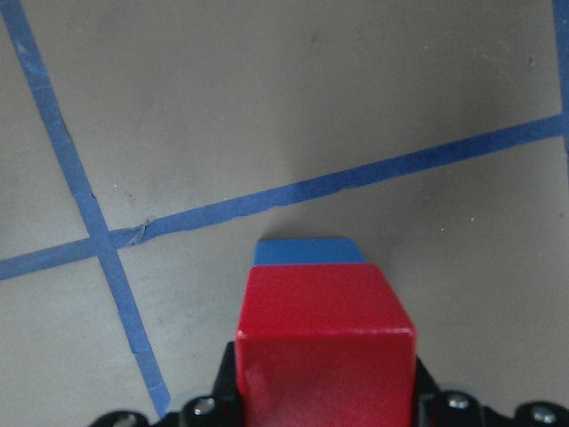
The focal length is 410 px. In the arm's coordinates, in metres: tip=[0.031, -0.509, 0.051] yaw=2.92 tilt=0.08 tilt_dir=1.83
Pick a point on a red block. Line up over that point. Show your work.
Red block: pixel (324, 346)
Where the gripper would land: (304, 302)
Gap right in the picture ≈ -0.001 m
Gap up in the picture ≈ 0.028 m (measured parallel to the ground, though from here the point appears below the landing spot)
Picture right, in the arm's axes = (cos(yaw), sin(yaw)) = (cos(2.92), sin(2.92)) = (-0.976, 0.220)
Picture up, in the arm's axes = (-sin(yaw), cos(yaw)) = (-0.220, -0.976)
Move = gap right × picture right + gap up × picture up = -0.001 × (-0.976, 0.220) + 0.028 × (-0.220, -0.976) = (-0.005, -0.028) m
Goal = tip + move = (0.031, -0.509) + (-0.005, -0.028) = (0.026, -0.537) m
Distance to move = √((-0.005)² + (-0.028)²) = 0.028 m
Already lined up (within 0.02 m)? 0.028 ≥ 0.02, so no
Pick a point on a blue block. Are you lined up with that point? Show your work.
Blue block: pixel (307, 251)
Where the gripper would land: (304, 302)
Gap right in the picture ≈ 0.001 m
Gap up in the picture ≈ 0.033 m
Picture right, in the arm's axes = (cos(yaw), sin(yaw)) = (cos(2.92), sin(2.92)) = (-0.976, 0.220)
Picture up, in the arm's axes = (-sin(yaw), cos(yaw)) = (-0.220, -0.976)
Move = gap right × picture right + gap up × picture up = 0.001 × (-0.976, 0.220) + 0.033 × (-0.220, -0.976) = (-0.008, -0.032) m
Goal = tip + move = (0.031, -0.509) + (-0.008, -0.032) = (0.023, -0.541) m
Distance to move = √((-0.008)² + (-0.032)²) = 0.033 m
Lined up (within 0.02 m)? 0.033 ≥ 0.02, so no
